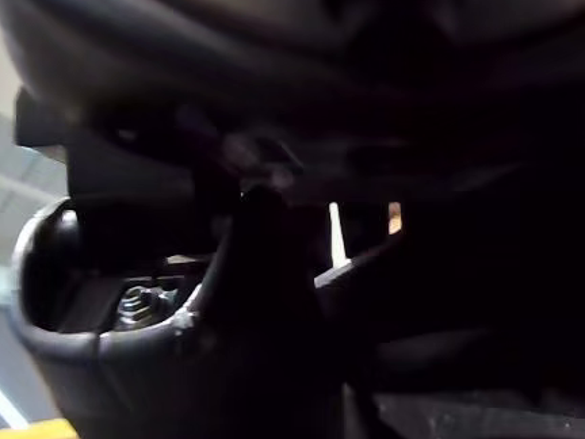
How far does the camera sit from point column 198, row 68, in centimetres?
4.7

What's the distance from my viewpoint to point column 165, row 378, in centimetres?
4.6

What's the z-distance of point column 555, row 49 from the camera, in centimetres?
3.9

Say the depth of point column 286, row 10. Give it in centimetres.
4.2

What's the spatial distance between point column 165, row 378 and point column 555, row 49, in centimetres?
5.3

From this vantage point, how far off is point column 42, row 88, in centimetres?
5.4

